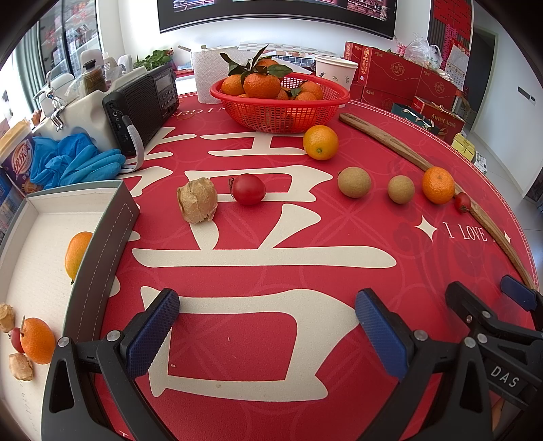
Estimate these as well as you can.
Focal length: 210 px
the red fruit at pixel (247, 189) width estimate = 0.023 m.
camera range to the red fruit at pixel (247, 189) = 0.139 m.
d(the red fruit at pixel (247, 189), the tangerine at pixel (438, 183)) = 0.171 m.
